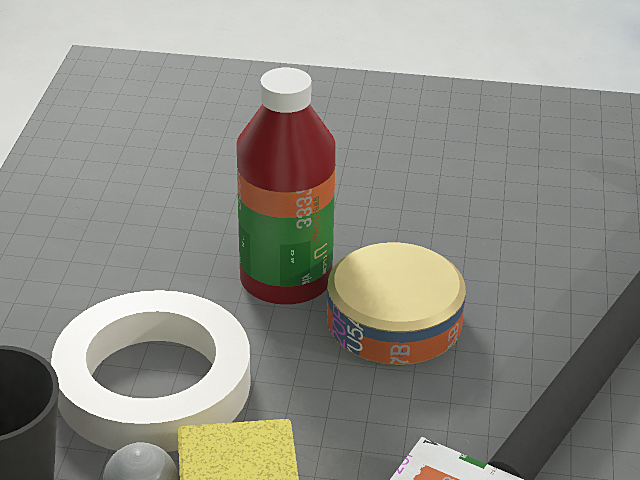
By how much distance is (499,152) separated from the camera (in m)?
1.02

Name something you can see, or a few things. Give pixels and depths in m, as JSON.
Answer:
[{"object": "can", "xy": [395, 303], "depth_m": 0.825}]

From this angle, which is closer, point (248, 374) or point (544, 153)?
point (248, 374)

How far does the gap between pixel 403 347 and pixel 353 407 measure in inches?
1.89

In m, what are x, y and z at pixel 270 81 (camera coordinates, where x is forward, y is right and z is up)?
(0.810, -0.029, 0.094)

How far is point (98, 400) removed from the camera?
30.36 inches

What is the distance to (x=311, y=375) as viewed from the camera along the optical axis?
82.5cm

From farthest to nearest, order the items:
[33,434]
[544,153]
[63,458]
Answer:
[544,153]
[63,458]
[33,434]

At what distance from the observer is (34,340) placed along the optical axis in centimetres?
84.6

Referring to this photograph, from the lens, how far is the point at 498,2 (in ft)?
8.69

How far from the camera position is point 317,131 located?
32.38 inches

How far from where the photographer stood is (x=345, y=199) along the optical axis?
0.97 m

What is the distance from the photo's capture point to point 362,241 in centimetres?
93.1

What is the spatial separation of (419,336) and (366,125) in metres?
0.27

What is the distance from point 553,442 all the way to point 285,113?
9.63 inches

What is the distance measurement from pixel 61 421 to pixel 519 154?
16.13 inches

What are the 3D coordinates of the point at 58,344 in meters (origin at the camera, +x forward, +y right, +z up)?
(0.808, -0.154, -0.062)

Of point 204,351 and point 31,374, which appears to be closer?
point 31,374
